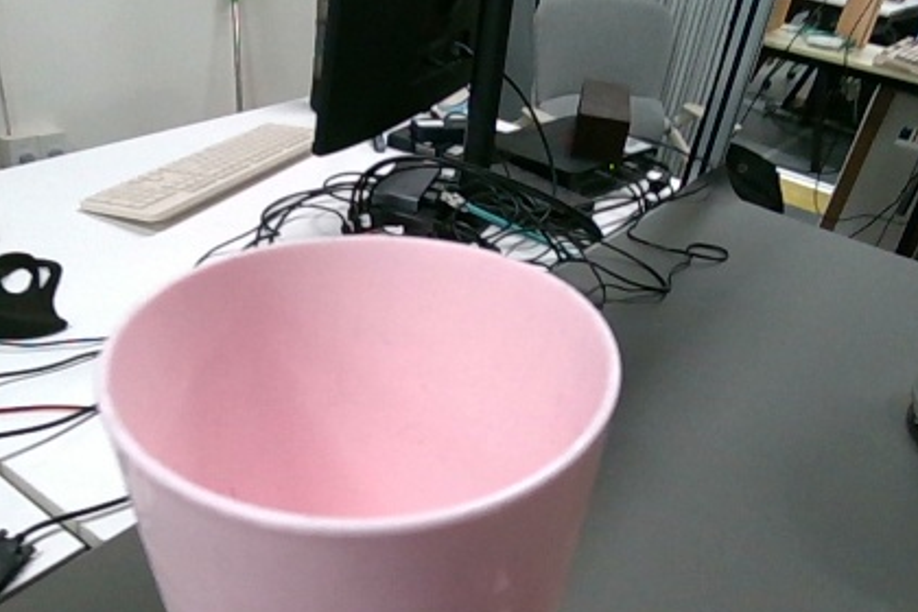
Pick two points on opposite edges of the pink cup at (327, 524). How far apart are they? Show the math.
Actual size ≈ 6.1 cm
Edges: (123, 467), (563, 590)
Size in the image = √((563 − 123)² + (590 − 467)²) = 457 px
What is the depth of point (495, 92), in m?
1.08
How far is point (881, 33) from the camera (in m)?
2.52
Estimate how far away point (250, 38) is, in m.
2.63
